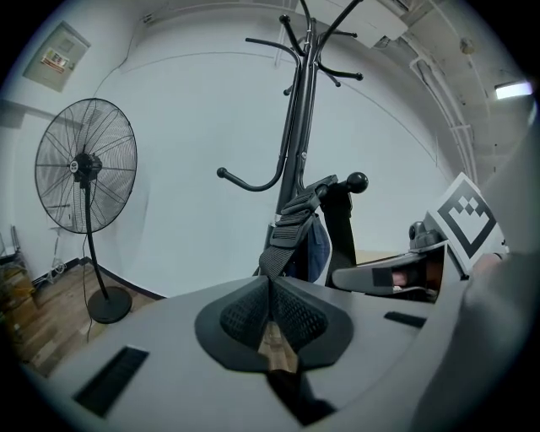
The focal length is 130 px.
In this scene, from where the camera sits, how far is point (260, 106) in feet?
2.293

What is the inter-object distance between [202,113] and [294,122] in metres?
0.832

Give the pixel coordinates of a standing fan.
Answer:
[85,168]

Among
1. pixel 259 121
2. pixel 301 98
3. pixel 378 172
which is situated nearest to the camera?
pixel 301 98

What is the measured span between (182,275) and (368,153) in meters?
1.779

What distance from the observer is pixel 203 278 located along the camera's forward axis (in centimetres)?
81.9

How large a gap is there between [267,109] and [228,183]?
56.7cm

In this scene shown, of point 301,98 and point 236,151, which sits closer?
point 301,98

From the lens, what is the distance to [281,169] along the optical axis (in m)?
0.227

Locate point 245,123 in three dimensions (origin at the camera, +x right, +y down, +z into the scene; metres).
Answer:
(-0.158, -0.586, 0.706)

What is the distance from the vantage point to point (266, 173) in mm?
775

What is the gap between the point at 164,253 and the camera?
2.489ft

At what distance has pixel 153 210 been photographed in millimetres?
707

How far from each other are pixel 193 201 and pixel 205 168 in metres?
0.221

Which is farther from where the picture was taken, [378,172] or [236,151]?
[378,172]

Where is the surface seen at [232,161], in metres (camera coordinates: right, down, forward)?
(-0.230, -0.330, 0.735)

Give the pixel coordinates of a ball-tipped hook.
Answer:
(357, 180)

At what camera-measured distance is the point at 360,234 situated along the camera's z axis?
0.966 m

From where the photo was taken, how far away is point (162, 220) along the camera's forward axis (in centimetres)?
72.7
